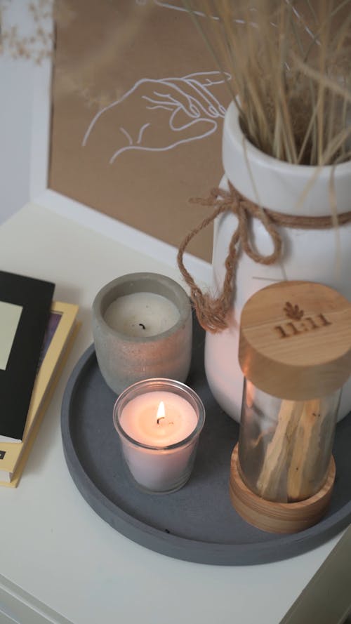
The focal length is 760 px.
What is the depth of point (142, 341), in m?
0.688
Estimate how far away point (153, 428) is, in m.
0.644
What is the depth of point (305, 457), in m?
0.582
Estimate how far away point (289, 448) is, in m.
0.585
